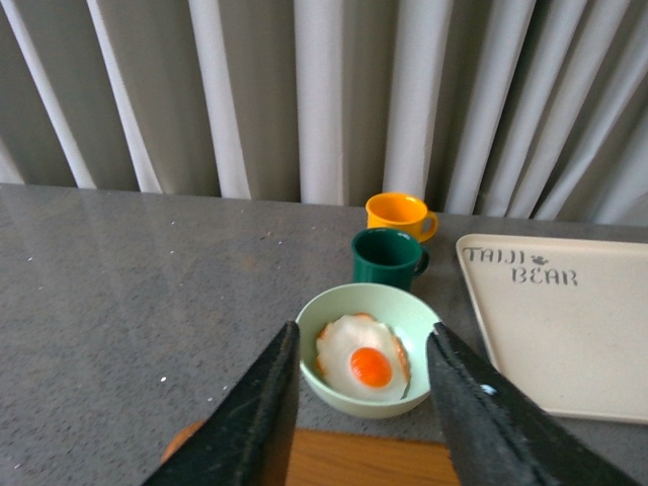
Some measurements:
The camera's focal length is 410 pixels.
far object pixel (156, 451) vs pixel (435, 388) ... pixel (156, 451)
farther object (pixel (408, 278) | pixel (585, 277)) ... pixel (585, 277)
depth at pixel (505, 404) ... 70 millimeters
direct distance pixel (408, 278)–pixel (88, 251) ... 405 millimeters
pixel (343, 179) distance from viewpoint ... 592 millimeters
camera depth of pixel (88, 251) ... 518 millimeters
